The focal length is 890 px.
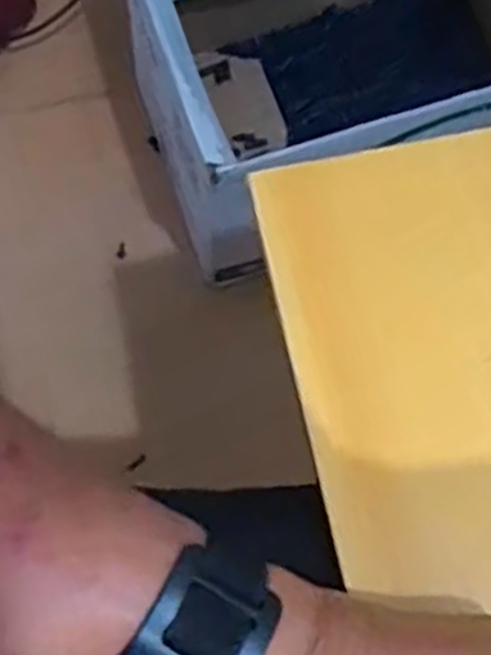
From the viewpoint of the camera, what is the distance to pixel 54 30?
3.184ft

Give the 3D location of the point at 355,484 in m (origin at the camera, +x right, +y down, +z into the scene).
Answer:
(0.044, 0.061, 0.361)

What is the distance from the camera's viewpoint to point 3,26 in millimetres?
957

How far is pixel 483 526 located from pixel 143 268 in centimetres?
60.2

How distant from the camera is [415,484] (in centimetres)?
36.2

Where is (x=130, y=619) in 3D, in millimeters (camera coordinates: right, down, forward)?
(-33, 84, 274)

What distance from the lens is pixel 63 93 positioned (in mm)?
955

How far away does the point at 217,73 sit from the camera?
96.1 centimetres

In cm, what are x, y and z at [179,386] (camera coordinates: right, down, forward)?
(-6.8, 5.9, 93.1)

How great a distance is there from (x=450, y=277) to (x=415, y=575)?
12.0 centimetres

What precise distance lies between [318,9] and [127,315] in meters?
0.397

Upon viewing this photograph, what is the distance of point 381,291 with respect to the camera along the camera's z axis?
1.241 feet

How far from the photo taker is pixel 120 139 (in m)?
0.959

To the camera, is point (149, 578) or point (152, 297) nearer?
point (149, 578)

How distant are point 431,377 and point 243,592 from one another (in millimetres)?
133

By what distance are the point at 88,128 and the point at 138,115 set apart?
5.6 cm

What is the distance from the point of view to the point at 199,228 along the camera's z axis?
2.506 feet

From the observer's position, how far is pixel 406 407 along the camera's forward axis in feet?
1.209

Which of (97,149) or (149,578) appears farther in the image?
(97,149)

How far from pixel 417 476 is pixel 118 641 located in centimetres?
14.0
